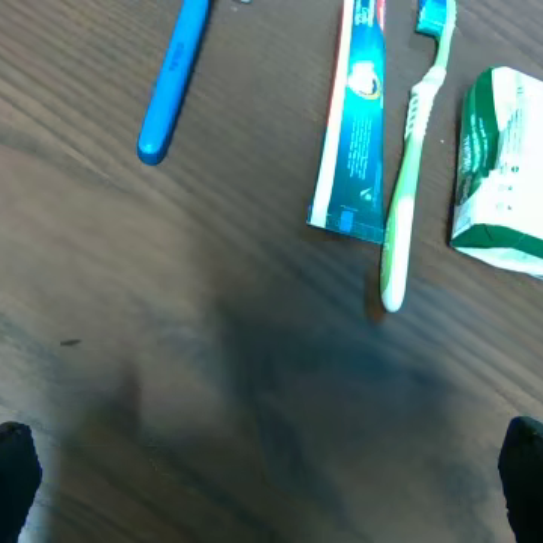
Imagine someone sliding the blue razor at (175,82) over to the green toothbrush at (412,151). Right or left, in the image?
right
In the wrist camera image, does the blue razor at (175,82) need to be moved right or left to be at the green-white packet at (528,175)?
right
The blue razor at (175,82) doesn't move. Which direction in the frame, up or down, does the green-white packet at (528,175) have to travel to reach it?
up
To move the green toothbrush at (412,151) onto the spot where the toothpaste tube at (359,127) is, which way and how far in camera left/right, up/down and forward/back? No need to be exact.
left: 25 mm, up: 8 mm, back: 7 mm
